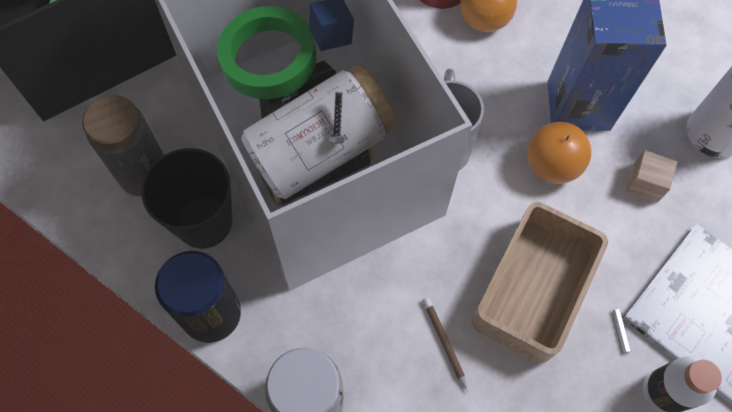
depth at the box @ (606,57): 772 mm
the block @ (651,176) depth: 854 mm
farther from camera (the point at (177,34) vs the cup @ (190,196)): the cup @ (190,196)
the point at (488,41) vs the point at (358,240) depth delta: 166 mm
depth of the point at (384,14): 750 mm
